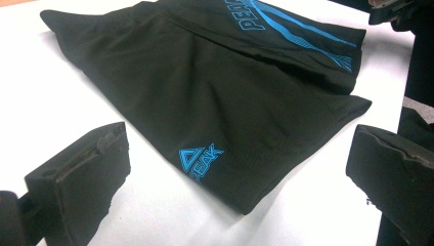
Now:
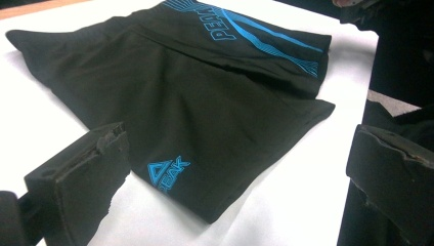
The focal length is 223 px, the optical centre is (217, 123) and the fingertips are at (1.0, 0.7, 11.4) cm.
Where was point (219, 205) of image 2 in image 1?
[254, 197]
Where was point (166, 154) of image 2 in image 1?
[198, 141]
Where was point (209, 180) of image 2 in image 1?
[243, 170]
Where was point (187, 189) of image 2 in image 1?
[221, 177]
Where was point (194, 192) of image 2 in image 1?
[228, 181]
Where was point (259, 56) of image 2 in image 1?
[291, 48]
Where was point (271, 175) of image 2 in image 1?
[305, 169]
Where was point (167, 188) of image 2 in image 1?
[200, 175]
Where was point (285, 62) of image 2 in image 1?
[317, 54]
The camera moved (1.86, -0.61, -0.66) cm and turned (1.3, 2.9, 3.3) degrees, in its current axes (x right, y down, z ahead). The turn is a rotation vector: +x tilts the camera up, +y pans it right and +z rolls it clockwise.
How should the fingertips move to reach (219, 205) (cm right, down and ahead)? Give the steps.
In image 1: (254, 197)
Lens distortion: small
With the camera's turn undone = (254, 197) rotated by (-1.3, -2.9, -3.3) degrees = (247, 200)
Disparity in x = 247 - 219 = 28 px
Pixels from centre = 247 - 217 = 30 px
Depth = (focal length * move right - pixels from centre * move ahead) / disparity = (223 * 1.86 - 30 * (-0.66)) / 28 = (414.78 - (-19.8)) / 28 = 434.58 / 28 = 15.5 cm
Right of the camera = (x - centre x) * depth / focal length = (219 - 217) * 15.5 / 223 = 0.1 cm
Down from the camera = (y - centre y) * depth / focal length = (205 - 123) * 15.5 / 223 = 5.7 cm
From the fingertips = (right, down, depth) - fingertips = (0.1, 5.7, 15.5) - (1.0, 0.7, 11.4) = (-0.9, 5.0, 4.1) cm
If I closed now, would that point be between the fingertips? no
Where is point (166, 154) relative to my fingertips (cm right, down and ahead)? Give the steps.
In image 1: (198, 141)
Lens distortion: small
With the camera's turn undone = (198, 141) rotated by (-1.3, -2.9, -3.3) degrees = (188, 148)
Disparity in x = 188 - 166 = 22 px
Pixels from centre = 188 - 217 = -29 px
Depth = (focal length * move right - pixels from centre * move ahead) / disparity = (223 * 1.86 - (-29) * (-0.66)) / 22 = (414.78 - 19.14) / 22 = 395.64 / 22 = 18.0 cm
Right of the camera = (x - centre x) * depth / focal length = (166 - 217) * 18.0 / 223 = -4.1 cm
Down from the camera = (y - centre y) * depth / focal length = (154 - 123) * 18.0 / 223 = 2.5 cm
From the fingertips = (right, down, depth) - fingertips = (-4.1, 2.5, 18.0) - (1.0, 0.7, 11.4) = (-5.1, 1.8, 6.6) cm
If I closed now, would that point be between the fingertips? no
